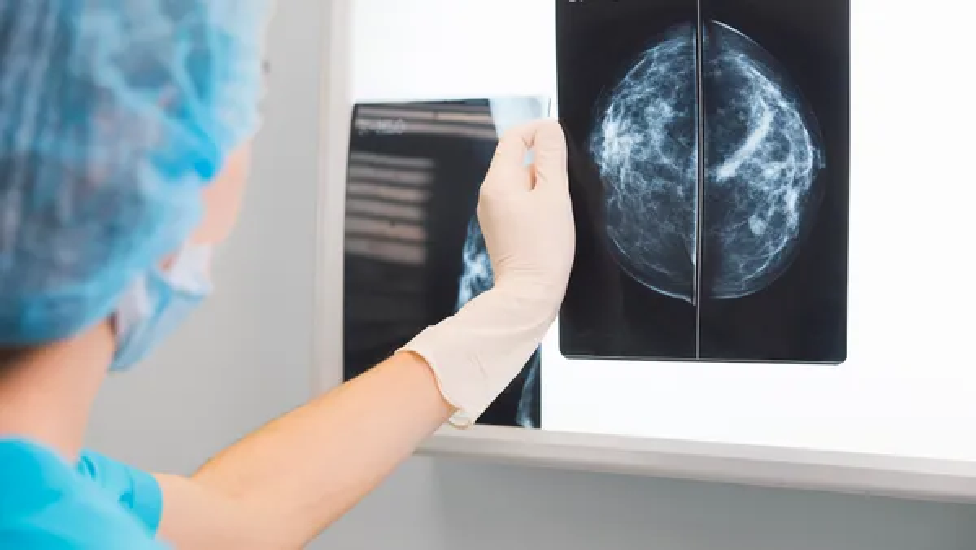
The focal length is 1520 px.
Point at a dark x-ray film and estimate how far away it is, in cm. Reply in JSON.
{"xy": [425, 228], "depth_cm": 104.9}
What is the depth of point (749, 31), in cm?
96.0
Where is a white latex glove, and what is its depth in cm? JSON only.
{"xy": [516, 267], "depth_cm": 98.3}
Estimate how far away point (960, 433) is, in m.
0.917
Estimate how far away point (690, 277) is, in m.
0.975
